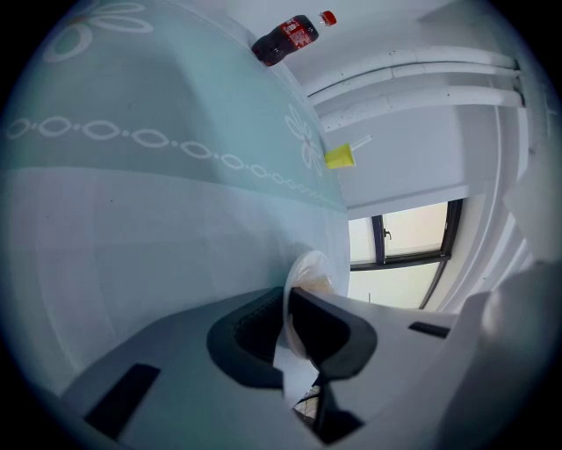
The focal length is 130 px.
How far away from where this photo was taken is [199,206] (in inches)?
2.58

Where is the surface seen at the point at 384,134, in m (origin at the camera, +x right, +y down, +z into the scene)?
(0.540, -0.483, 0.516)

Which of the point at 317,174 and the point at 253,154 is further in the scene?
the point at 317,174

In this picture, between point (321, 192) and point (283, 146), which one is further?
point (321, 192)

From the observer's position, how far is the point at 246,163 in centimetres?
9.8

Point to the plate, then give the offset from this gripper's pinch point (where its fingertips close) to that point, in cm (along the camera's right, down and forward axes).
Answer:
(309, 267), offset (2.1, -0.9, 2.5)

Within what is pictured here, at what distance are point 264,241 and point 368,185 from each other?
881mm

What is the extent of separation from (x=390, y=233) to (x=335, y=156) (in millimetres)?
1303

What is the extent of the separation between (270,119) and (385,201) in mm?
917

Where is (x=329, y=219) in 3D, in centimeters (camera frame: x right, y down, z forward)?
(10.1, -1.3, 27.1)

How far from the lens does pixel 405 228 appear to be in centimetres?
105.4

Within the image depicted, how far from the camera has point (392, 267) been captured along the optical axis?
125.2 centimetres

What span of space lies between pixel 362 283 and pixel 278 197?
2.183 metres

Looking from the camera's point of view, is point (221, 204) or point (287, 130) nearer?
point (221, 204)

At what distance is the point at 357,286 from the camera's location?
5.900ft

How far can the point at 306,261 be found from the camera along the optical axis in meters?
0.132

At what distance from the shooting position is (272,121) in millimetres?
141

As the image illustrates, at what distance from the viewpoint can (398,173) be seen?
0.605 metres
